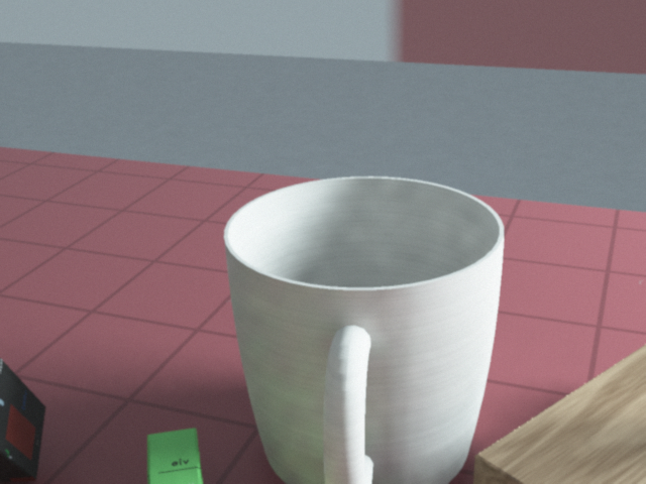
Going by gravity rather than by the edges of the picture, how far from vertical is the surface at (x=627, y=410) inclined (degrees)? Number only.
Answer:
90
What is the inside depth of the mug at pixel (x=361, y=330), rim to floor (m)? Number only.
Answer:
0.074
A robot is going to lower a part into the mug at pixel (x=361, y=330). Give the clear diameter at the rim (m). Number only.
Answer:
0.081
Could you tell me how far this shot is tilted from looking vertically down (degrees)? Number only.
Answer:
65
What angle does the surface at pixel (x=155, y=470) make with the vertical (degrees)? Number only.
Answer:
90
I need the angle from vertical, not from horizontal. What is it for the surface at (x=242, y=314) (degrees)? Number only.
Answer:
2
